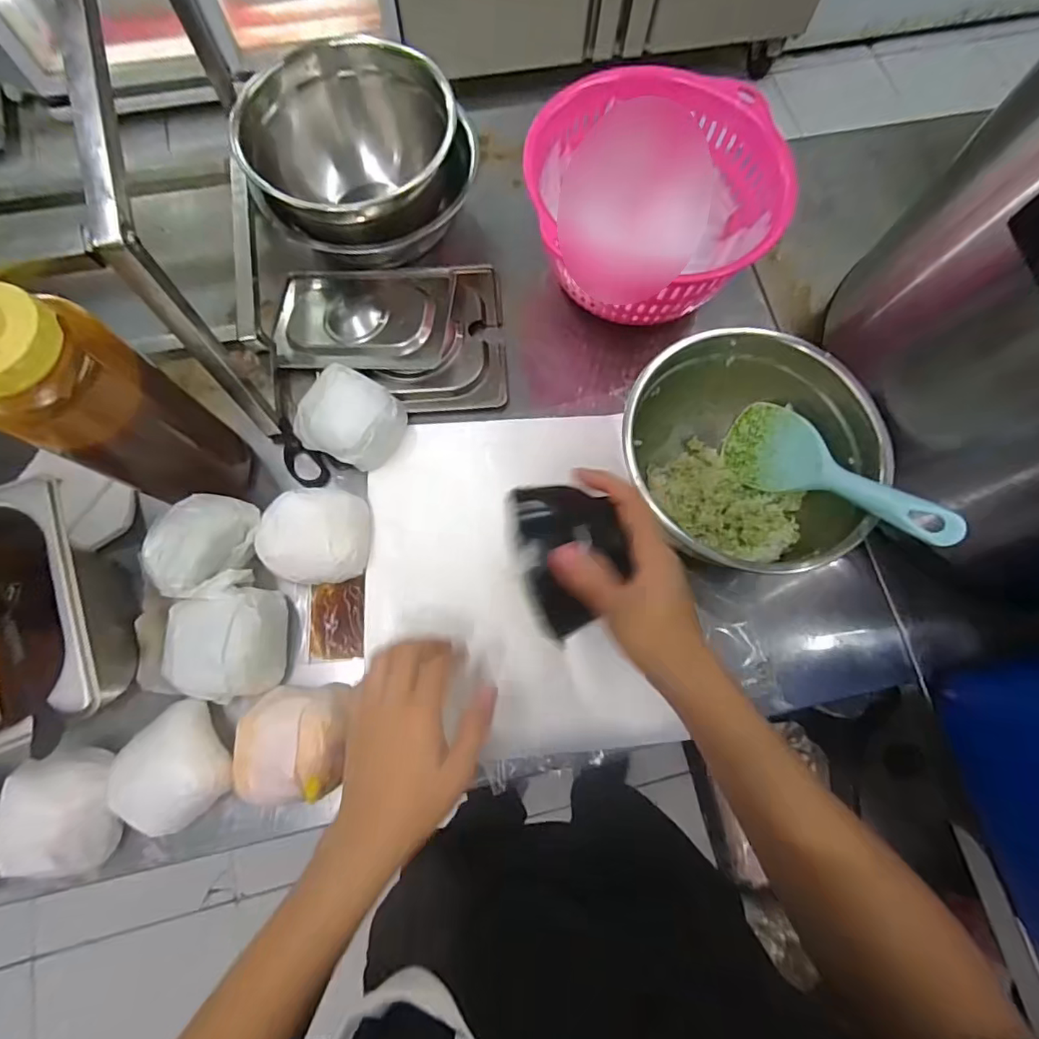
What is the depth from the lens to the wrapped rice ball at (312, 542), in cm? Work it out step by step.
Edge pixels: (253, 535), (372, 535)
Actual span across the view ≈ 9.7 cm
Span in pixels = 372 - 253 = 119 px
Focal length ≈ 530 px
Depth = focal length * actual span / span in pixels = 530 * 9.7 / 119 = 43.2 cm
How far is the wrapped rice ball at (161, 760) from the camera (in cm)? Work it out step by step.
Edge pixels: (108, 806), (212, 718)
Actual span across the view ≈ 10.0 cm
Span in pixels = sqrt((212 - 108)^2 + (806 - 718)^2) = 136 px
Depth = focal length * actual span / span in pixels = 530 * 10.0 / 136 = 39.0 cm
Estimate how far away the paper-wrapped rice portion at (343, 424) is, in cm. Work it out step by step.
Edge pixels: (303, 395), (400, 444)
Actual span across the view ≈ 9.5 cm
Span in pixels = sqrt((400 - 303)^2 + (444 - 395)^2) = 109 px
Depth = focal length * actual span / span in pixels = 530 * 9.5 / 109 = 46.2 cm
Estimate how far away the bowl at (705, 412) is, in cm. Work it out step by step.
Edge pixels: (623, 451), (894, 451)
Actual span across the view ≈ 22.4 cm
Span in pixels = 894 - 623 = 271 px
Depth = focal length * actual span / span in pixels = 530 * 22.4 / 271 = 43.8 cm
